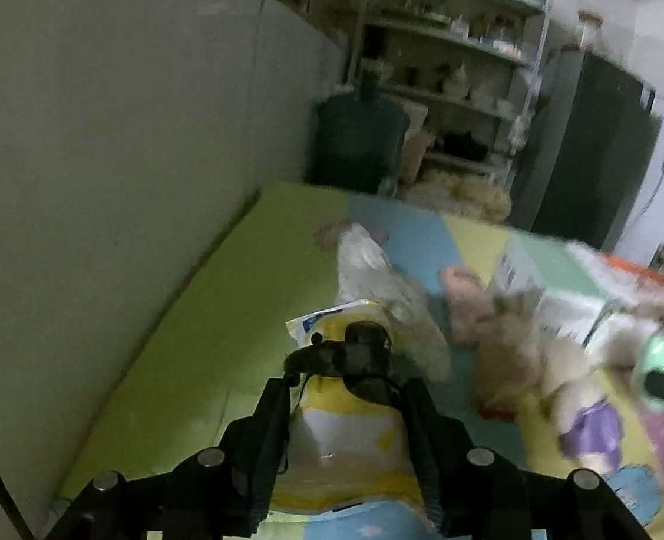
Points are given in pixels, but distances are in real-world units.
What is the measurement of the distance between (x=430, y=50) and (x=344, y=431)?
7.515 feet

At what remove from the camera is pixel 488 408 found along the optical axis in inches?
7.80

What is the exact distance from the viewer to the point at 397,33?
5.908 ft

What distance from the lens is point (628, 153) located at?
61.07 inches

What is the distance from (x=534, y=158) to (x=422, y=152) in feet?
3.352

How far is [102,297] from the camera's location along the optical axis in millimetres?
181

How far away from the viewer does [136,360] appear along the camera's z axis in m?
0.204

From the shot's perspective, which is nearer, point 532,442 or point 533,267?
point 532,442

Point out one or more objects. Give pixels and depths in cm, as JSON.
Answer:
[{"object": "blurred plush toy", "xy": [581, 408], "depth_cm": 16.8}, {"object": "colourful mat", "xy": [175, 372], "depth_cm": 20.1}]

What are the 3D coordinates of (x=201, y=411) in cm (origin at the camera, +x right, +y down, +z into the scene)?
(-7.3, 7.7, 18.1)

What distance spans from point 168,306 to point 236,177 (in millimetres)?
201

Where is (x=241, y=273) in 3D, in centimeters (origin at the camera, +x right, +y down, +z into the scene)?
(-7.6, 0.3, 29.9)

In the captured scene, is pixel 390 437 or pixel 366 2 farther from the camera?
pixel 366 2

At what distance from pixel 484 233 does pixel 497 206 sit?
3.082 ft

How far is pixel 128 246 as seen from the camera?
0.205 m

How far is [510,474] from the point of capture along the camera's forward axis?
6.2 centimetres

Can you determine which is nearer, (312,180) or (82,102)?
(82,102)

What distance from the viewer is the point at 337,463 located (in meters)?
0.090
